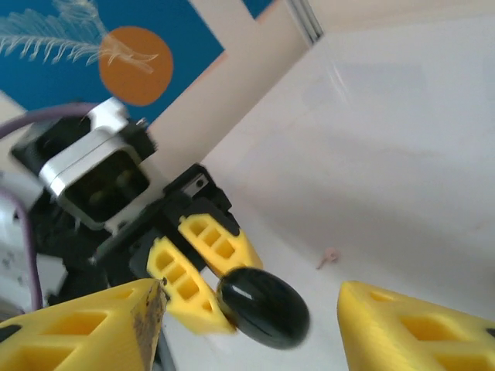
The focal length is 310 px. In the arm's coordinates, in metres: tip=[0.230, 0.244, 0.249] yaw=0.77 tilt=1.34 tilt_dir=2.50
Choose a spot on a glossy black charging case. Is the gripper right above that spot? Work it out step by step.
Glossy black charging case: at (262, 308)
Where the gripper would land: below the picture
Offset right in the picture ≈ -0.017 m
Offset up in the picture ≈ 0.014 m
Picture right, in the arm's axes = (cos(yaw), sin(yaw)) = (cos(0.77), sin(0.77)) = (0.718, 0.696)
Picture up, in the arm's axes = (-sin(yaw), cos(yaw)) = (-0.696, 0.718)
Move = offset right * picture right + offset up * picture up = -0.017 * (0.718, 0.696) + 0.014 * (-0.696, 0.718) = (-0.022, -0.002) m
New position = tip + move = (0.230, 0.244) + (-0.022, -0.002) = (0.208, 0.242) m
Distance to move = sqrt((-0.022)^2 + (-0.002)^2) = 0.022 m
Lined up (within 0.02 m)? 0.022 >= 0.02, so no
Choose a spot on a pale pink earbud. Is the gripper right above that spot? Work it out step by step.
Pale pink earbud: at (331, 256)
Where the gripper would land: below the picture
Offset right in the picture ≈ -0.043 m
Offset up in the picture ≈ 0.161 m
Picture right, in the arm's axes = (cos(yaw), sin(yaw)) = (cos(0.77), sin(0.77)) = (0.718, 0.696)
Picture up, in the arm's axes = (-sin(yaw), cos(yaw)) = (-0.696, 0.718)
Move = offset right * picture right + offset up * picture up = -0.043 * (0.718, 0.696) + 0.161 * (-0.696, 0.718) = (-0.143, 0.086) m
New position = tip + move = (0.230, 0.244) + (-0.143, 0.086) = (0.087, 0.330) m
Distance to move = sqrt((-0.143)^2 + 0.086^2) = 0.167 m
Lined up (within 0.02 m)? 0.167 >= 0.02, so no
